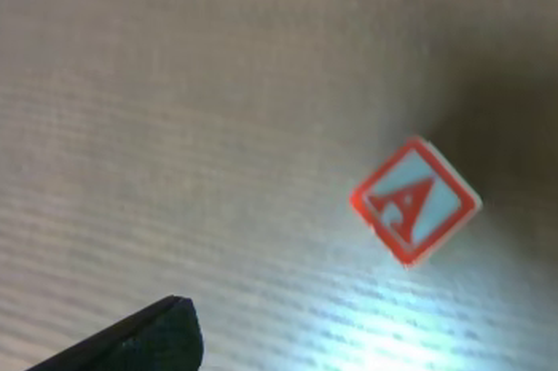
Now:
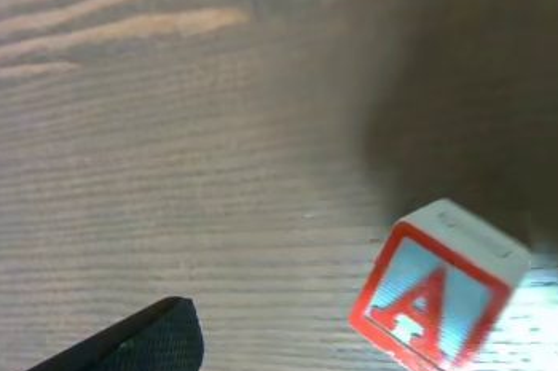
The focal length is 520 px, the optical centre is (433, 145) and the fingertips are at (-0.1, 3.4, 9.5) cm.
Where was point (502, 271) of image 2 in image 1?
[473, 193]
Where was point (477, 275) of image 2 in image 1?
[456, 189]
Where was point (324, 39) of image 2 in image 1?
[380, 0]
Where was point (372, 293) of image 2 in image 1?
[374, 183]
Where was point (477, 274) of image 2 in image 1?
[456, 189]
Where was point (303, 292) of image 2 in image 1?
[292, 186]
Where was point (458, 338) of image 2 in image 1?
[426, 231]
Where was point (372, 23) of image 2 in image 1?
[422, 3]
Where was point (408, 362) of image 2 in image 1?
[385, 239]
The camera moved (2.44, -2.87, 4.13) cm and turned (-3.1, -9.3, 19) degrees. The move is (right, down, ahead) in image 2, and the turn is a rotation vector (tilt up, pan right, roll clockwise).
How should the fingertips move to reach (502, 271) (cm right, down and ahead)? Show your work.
Same point in image 1: (473, 193)
Lens distortion: small
Corrected for the turn = (473, 193) rotated by (3.1, 9.3, -19) degrees = (567, 136)
Parallax in y = 136 - 271 = -135 px
Pixels from centre = 136 - 145 = -9 px
Depth = (focal length * move down - pixels from centre * move ahead) / parallax = (520 * (-2.87) - (-9) * 4.13) / (-135) = (-1492.4 - (-37.17)) / (-135) = -1455.23 / (-135) = 10.8 cm
Right of the camera = (x - centre x) * depth / focal length = (502 - 433) * 10.8 / 520 = 1.4 cm
Down from the camera = (y - centre y) * depth / focal length = (271 - 145) * 10.8 / 520 = 2.6 cm
Offset = (right, down, depth) - fingertips = (1.4, 2.6, 10.8) - (-0.1, 3.4, 9.5) = (1.5, -0.8, 1.3) cm
Would the fingertips close on that exact spot? maybe
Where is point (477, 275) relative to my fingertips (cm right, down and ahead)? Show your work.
Same point in image 1: (456, 189)
Lens distortion: small
Corrected for the turn = (456, 189) rotated by (3.1, 9.3, -19) degrees = (549, 138)
Parallax in y = 138 - 275 = -137 px
Pixels from centre = 138 - 145 = -7 px
Depth = (focal length * move down - pixels from centre * move ahead) / parallax = (520 * (-2.87) - (-7) * 4.13) / (-137) = (-1492.4 - (-28.91)) / (-137) = -1463.49 / (-137) = 10.7 cm
Right of the camera = (x - centre x) * depth / focal length = (477 - 433) * 10.7 / 520 = 0.9 cm
Down from the camera = (y - centre y) * depth / focal length = (275 - 145) * 10.7 / 520 = 2.7 cm
Offset = (right, down, depth) - fingertips = (0.9, 2.7, 10.7) - (-0.1, 3.4, 9.5) = (1.0, -0.7, 1.2) cm
Would the fingertips close on that exact spot? maybe
